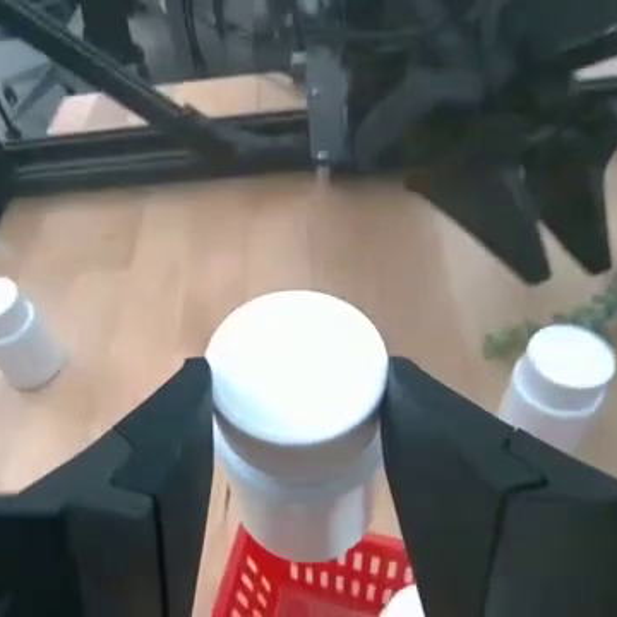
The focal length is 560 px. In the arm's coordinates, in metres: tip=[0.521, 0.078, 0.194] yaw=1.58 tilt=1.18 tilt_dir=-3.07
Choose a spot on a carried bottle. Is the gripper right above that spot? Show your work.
Carried bottle: at (293, 431)
Going straight down, the gripper lands at: (290, 403)
Gap right in the image ≈ 0.000 m
Gap up in the image ≈ -0.013 m
Image right, in the arm's axes = (cos(yaw), sin(yaw)) = (cos(1.58), sin(1.58)) = (-0.009, 1.000)
Image up, in the arm's axes = (-sin(yaw), cos(yaw)) = (-1.000, -0.009)
Move = gap right · image right + gap up · image up = 0.000 · (-0.009, 1.000) + (-0.013) · (-1.000, -0.009) = (0.013, 0.000) m
Target = tip + move = (0.521, 0.078) + (0.013, 0.000) = (0.534, 0.078) m
Length of the move = √(0.013² + 0.000²) = 0.013 m
Lined up (within 0.02 m)? 0.013 < 0.02, so yes
